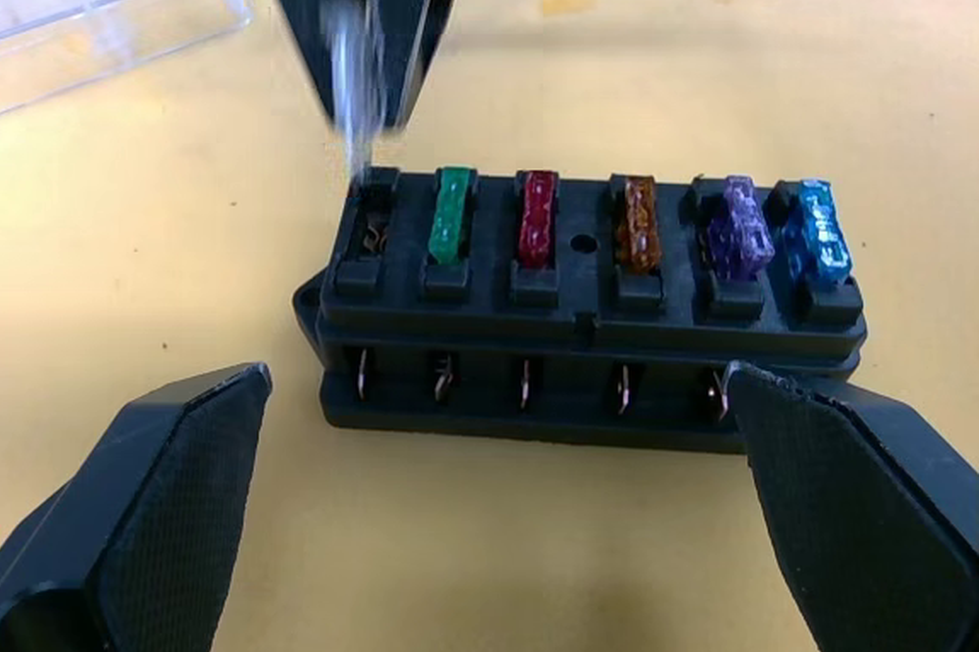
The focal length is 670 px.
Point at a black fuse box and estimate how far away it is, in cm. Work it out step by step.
Location: (579, 349)
Endpoints: (295, 295), (863, 322)
Span in the image = √((863 - 295)² + (322 - 295)²) = 569 px
Physical span ≈ 10.5 cm
Distance from the camera = focal length · physical span / span in the image = 670 · 10.5 / 569 = 12.4 cm
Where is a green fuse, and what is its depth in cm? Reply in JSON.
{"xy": [443, 247], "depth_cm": 11.6}
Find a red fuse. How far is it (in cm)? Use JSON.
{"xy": [533, 239], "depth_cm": 11.8}
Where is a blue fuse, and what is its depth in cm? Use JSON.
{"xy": [818, 256], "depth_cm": 10.9}
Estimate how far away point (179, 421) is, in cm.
7.2
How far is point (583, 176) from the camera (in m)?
0.17
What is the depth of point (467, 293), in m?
0.11
